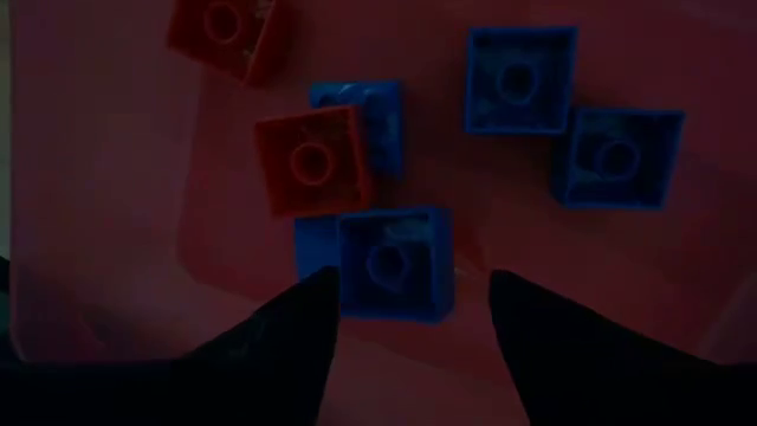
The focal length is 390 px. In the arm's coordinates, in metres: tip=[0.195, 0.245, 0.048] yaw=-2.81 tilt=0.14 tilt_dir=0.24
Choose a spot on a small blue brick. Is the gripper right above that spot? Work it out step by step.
Small blue brick: pixel (522, 58)
Going straight down, the gripper lands at: (421, 255)
Offset right in the picture: about 0.028 m
Offset up in the picture: about 0.060 m
Picture right, in the arm's axes = (cos(yaw), sin(yaw)) = (cos(-2.81), sin(-2.81)) = (-0.946, -0.326)
Picture up, in the arm's axes = (-sin(yaw), cos(yaw)) = (0.326, -0.946)
Move = offset right * picture right + offset up * picture up = 0.028 * (-0.946, -0.326) + 0.060 * (0.326, -0.946) = (-0.007, -0.066) m
Target = tip + move = (0.195, 0.245) + (-0.007, -0.066) = (0.188, 0.179) m
Length of the move = sqrt((-0.007)^2 + (-0.066)^2) = 0.066 m
Lined up (within 0.02 m)? 0.066 >= 0.02, so no
